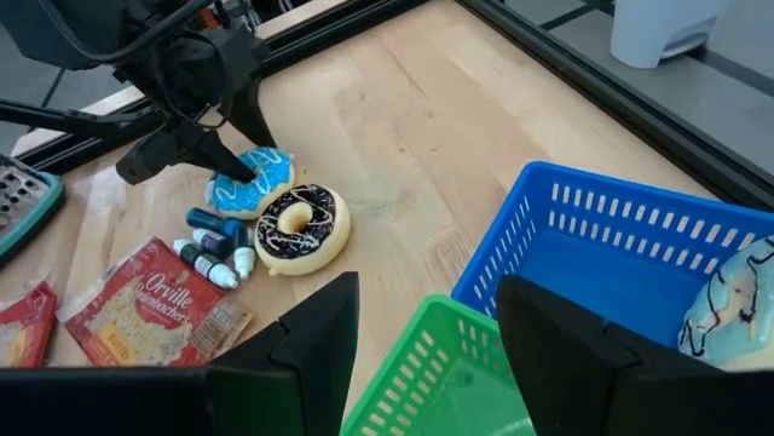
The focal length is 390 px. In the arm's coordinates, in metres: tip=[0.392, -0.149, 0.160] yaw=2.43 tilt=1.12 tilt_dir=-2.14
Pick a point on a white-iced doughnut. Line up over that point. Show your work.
White-iced doughnut: pixel (732, 316)
Where the gripper would land: (484, 430)
Offset right in the picture: about 0.117 m
Offset up in the picture: about 0.023 m
Picture right, in the arm's axes = (cos(yaw), sin(yaw)) = (cos(2.43), sin(2.43)) = (-0.757, 0.653)
Picture up, in the arm's axes = (-sin(yaw), cos(yaw)) = (-0.653, -0.757)
Move = offset right * picture right + offset up * picture up = 0.117 * (-0.757, 0.653) + 0.023 * (-0.653, -0.757) = (-0.104, 0.059) m
Goal = tip + move = (0.392, -0.149) + (-0.104, 0.059) = (0.288, -0.090) m
Length of the move = sqrt((-0.104)^2 + 0.059^2) = 0.120 m
Lined up to begin with (within 0.02 m)? 0.120 >= 0.02, so no
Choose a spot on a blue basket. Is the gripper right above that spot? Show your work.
Blue basket: pixel (581, 242)
Where the gripper would land: (484, 430)
Offset right in the picture: about 0.084 m
Offset up in the picture: about 0.108 m
Picture right, in the arm's axes = (cos(yaw), sin(yaw)) = (cos(2.43), sin(2.43)) = (-0.757, 0.653)
Picture up, in the arm's axes = (-sin(yaw), cos(yaw)) = (-0.653, -0.757)
Move = offset right * picture right + offset up * picture up = 0.084 * (-0.757, 0.653) + 0.108 * (-0.653, -0.757) = (-0.134, -0.027) m
Goal = tip + move = (0.392, -0.149) + (-0.134, -0.027) = (0.258, -0.176) m
Length of the move = sqrt((-0.134)^2 + (-0.027)^2) = 0.137 m
Lined up (within 0.02 m)? 0.137 >= 0.02, so no
